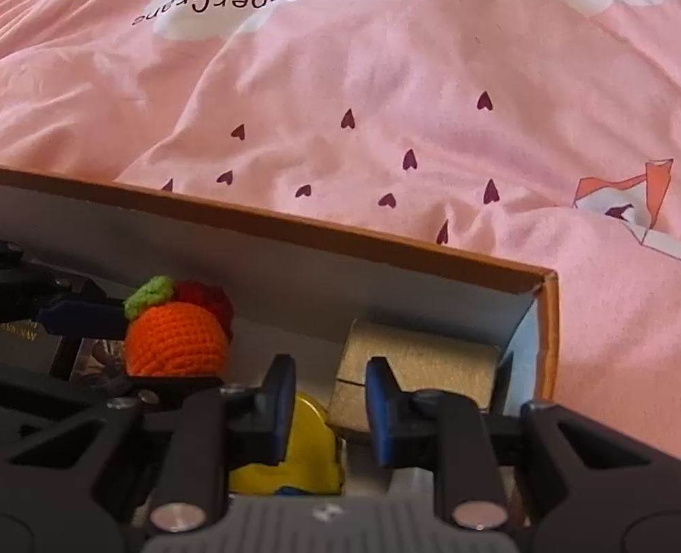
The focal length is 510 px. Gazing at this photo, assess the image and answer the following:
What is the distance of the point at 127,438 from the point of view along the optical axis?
8.0cm

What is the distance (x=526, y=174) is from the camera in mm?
272

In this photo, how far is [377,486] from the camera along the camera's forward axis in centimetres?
21.5

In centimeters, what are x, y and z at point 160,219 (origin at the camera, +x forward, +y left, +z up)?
(17.8, 6.5, 2.0)

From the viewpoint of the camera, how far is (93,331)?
0.612ft

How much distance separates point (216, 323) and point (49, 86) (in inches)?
11.59

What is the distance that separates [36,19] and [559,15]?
19.56 inches

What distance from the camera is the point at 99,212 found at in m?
0.19

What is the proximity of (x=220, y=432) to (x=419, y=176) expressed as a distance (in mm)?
237

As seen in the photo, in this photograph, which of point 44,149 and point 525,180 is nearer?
point 525,180

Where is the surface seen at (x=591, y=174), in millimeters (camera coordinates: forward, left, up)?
(265, -143, 56)

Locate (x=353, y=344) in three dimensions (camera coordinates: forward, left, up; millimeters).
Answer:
(193, -5, -25)

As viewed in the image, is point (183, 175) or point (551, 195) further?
point (183, 175)

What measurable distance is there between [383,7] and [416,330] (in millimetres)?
255

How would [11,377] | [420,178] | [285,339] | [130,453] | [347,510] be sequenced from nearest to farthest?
[347,510], [130,453], [11,377], [285,339], [420,178]

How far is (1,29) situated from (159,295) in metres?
0.47

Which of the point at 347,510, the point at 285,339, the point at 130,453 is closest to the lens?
the point at 347,510

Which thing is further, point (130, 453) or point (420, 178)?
point (420, 178)

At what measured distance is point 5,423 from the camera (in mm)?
100

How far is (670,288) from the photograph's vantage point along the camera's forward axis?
0.19m

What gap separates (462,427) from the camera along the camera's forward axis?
88 millimetres

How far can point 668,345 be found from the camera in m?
0.17

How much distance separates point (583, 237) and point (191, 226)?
0.17m
